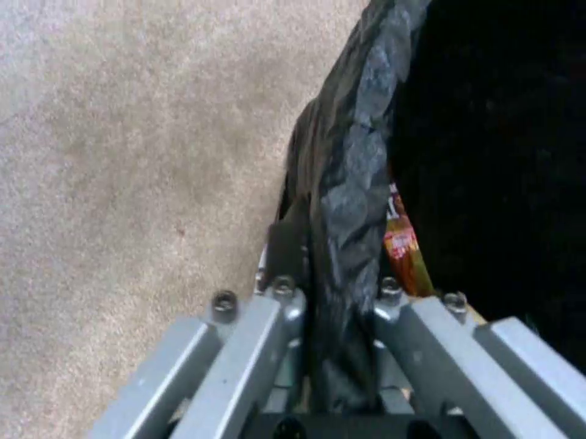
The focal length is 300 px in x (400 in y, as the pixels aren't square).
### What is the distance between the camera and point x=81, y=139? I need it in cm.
approx. 30.4cm

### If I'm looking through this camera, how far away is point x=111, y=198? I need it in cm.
approx. 30.5cm

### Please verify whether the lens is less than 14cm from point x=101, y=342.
no

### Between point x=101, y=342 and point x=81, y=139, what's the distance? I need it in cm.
approx. 15.6cm

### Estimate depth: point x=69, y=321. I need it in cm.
approx. 27.8cm

